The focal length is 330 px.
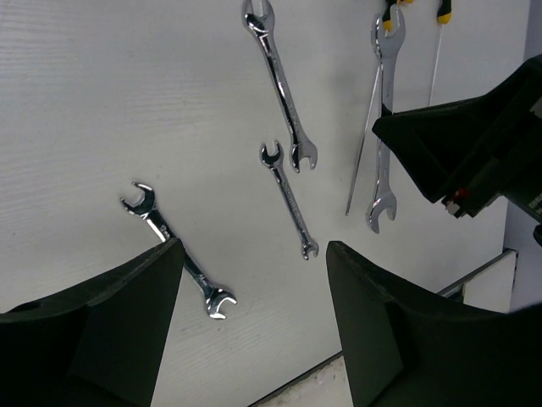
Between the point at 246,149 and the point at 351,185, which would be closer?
the point at 246,149

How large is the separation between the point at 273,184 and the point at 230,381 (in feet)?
0.66

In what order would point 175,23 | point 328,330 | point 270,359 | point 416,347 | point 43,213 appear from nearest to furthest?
1. point 416,347
2. point 43,213
3. point 175,23
4. point 270,359
5. point 328,330

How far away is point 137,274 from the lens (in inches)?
3.91

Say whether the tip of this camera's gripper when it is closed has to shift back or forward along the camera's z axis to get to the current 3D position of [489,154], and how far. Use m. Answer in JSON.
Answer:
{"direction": "forward", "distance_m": 0.038}

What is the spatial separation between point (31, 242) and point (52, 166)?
0.05 meters

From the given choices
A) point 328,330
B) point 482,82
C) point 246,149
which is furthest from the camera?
point 482,82

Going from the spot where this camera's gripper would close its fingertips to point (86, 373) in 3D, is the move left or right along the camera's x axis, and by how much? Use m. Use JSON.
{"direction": "left", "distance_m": 0.034}

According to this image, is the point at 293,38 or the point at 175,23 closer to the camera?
the point at 175,23

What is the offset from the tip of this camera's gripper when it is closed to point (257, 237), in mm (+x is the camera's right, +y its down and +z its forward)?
(-4, 10, 165)

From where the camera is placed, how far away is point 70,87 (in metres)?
0.21

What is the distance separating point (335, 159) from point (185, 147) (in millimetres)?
162

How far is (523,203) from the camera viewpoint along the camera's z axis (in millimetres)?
188

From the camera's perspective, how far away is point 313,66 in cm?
31.0

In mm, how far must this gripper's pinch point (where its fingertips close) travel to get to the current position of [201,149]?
144

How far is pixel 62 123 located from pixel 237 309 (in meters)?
0.21

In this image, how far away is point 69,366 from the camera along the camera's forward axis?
0.214 ft

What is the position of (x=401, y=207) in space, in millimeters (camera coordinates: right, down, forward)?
(172, -2, 422)

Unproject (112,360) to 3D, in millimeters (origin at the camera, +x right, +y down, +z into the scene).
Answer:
(-39, 38, 83)

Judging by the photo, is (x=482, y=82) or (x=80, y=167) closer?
(x=80, y=167)

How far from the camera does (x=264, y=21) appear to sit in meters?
0.28

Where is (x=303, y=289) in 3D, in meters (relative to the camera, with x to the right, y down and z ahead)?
(0.039, 0.087, 0.360)

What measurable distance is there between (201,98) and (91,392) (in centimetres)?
22.6

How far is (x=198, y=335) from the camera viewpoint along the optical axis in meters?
0.30

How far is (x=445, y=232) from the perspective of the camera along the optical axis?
1.611 feet

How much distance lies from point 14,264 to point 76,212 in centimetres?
5.0

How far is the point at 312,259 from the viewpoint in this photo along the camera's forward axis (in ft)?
1.17
